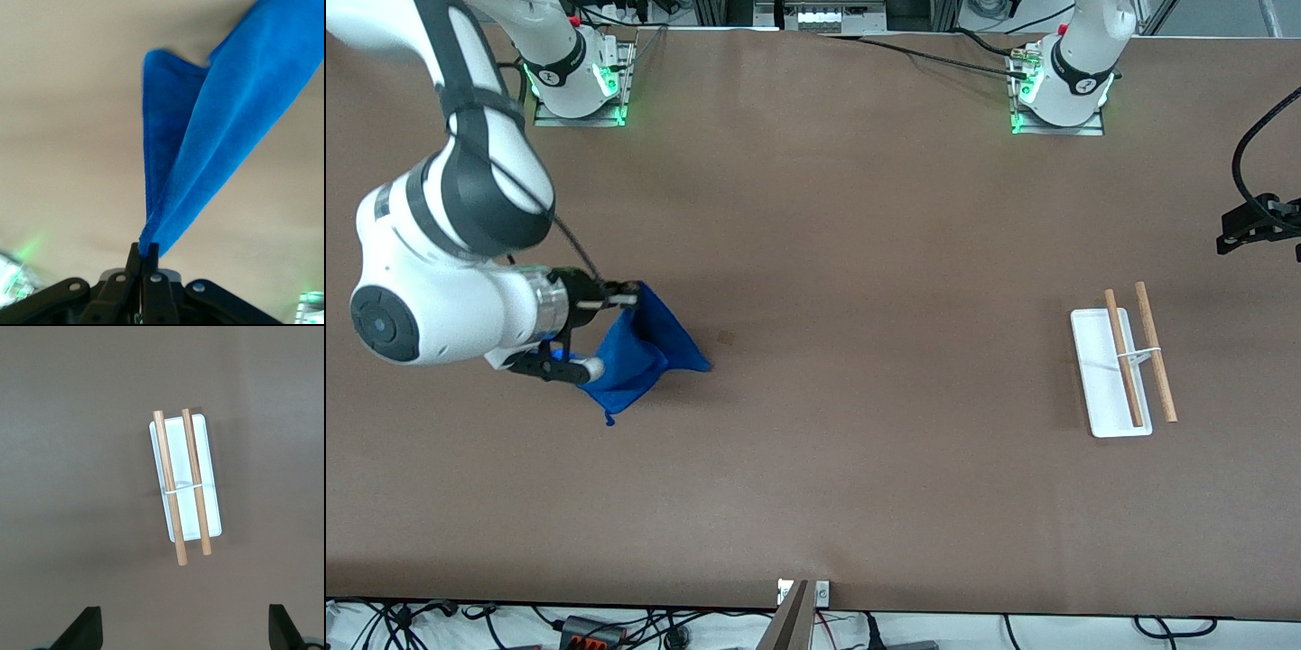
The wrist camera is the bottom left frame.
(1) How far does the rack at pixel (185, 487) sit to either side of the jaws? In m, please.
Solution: 0.022 to the left
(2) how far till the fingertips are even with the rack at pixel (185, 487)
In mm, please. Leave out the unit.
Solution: 300
